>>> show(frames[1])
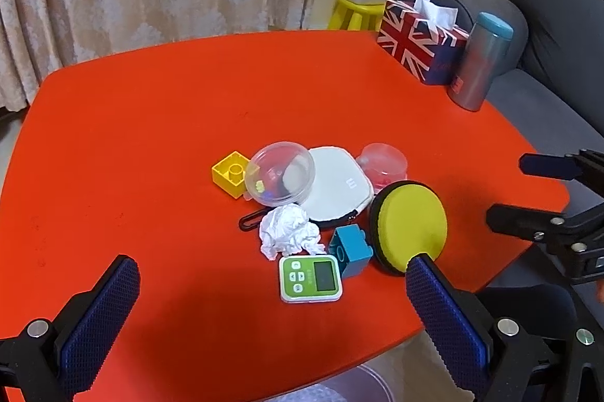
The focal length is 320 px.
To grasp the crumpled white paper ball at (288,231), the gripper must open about 49 mm.
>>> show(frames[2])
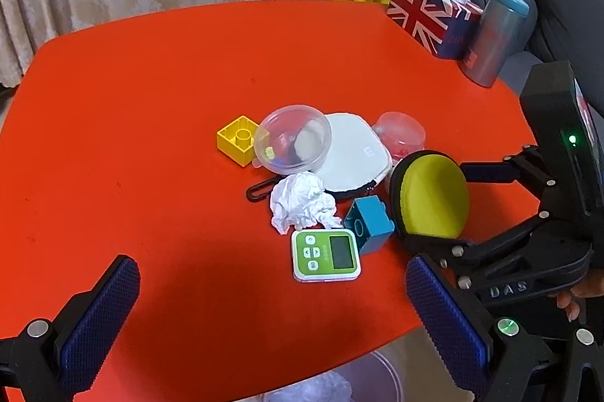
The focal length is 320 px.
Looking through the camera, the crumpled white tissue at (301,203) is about 220 mm away.
